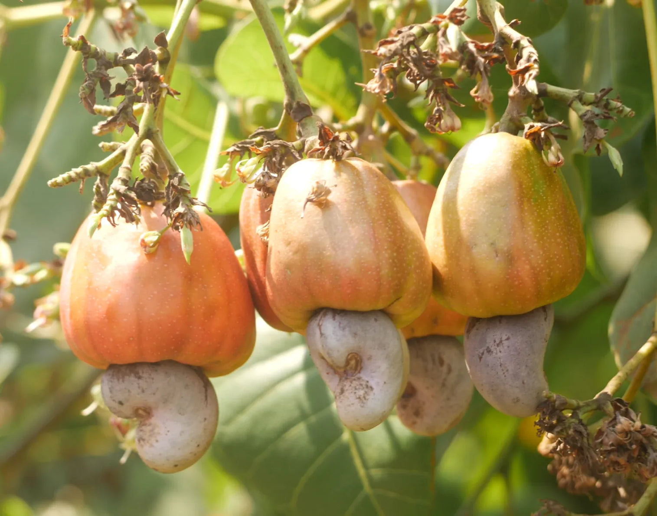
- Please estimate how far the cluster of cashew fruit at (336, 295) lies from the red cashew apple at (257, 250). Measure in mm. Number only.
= 46
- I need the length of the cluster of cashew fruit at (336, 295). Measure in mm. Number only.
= 163
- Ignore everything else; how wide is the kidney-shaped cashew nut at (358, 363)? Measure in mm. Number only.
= 27
